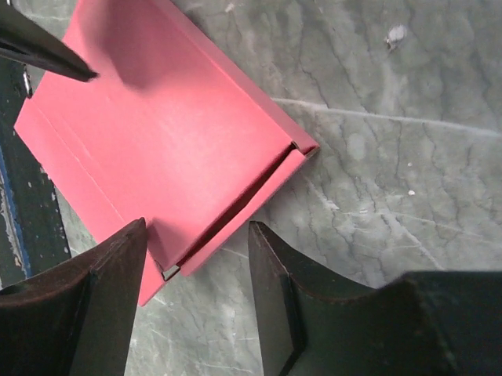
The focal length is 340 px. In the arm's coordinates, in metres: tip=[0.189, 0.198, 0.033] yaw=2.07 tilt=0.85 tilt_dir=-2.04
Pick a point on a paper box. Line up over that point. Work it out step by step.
Paper box: at (164, 144)
Spot straight below the gripper: (197, 229)
Offset right in the picture: about -0.013 m
Offset up in the picture: about 0.037 m
Picture right, in the arm's axes = (cos(yaw), sin(yaw)) = (cos(2.07), sin(2.07)) = (-0.479, 0.878)
Picture up, in the arm's axes = (-sin(yaw), cos(yaw)) = (-0.878, -0.479)
Move = offset right * picture right + offset up * picture up = -0.013 * (-0.479, 0.878) + 0.037 * (-0.878, -0.479) = (-0.026, -0.029) m
Target = tip + move = (0.189, 0.198) + (-0.026, -0.029) = (0.163, 0.169) m
Distance to move = sqrt((-0.026)^2 + (-0.029)^2) = 0.039 m
Lined up to begin with (within 0.02 m)? 0.039 >= 0.02, so no
